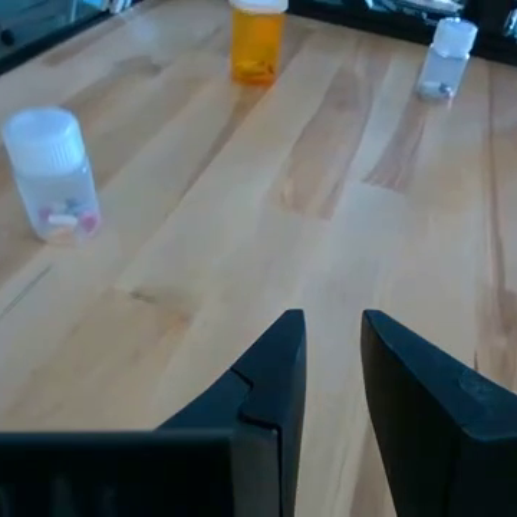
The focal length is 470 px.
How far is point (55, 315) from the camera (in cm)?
20.7
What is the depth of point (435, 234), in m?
0.279
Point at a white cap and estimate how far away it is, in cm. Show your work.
Position in the image: (40, 131)
Opposite edges: (36, 108), (50, 176)
Size in pixels = √((50 − 36)² + (176 − 108)²) = 69 px
Physical size ≈ 3.3 cm
Distance = focal length × physical size / size in pixels = 470 × 3.3 / 69 = 22.5 cm
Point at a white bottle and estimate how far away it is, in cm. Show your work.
Position in the image: (455, 30)
Opposite edges: (428, 53), (465, 66)
Size in pixels = √((465 − 428)² + (66 − 53)²) = 39 px
Physical size ≈ 3.2 cm
Distance = focal length × physical size / size in pixels = 470 × 3.2 / 39 = 38.6 cm
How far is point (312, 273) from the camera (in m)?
0.244
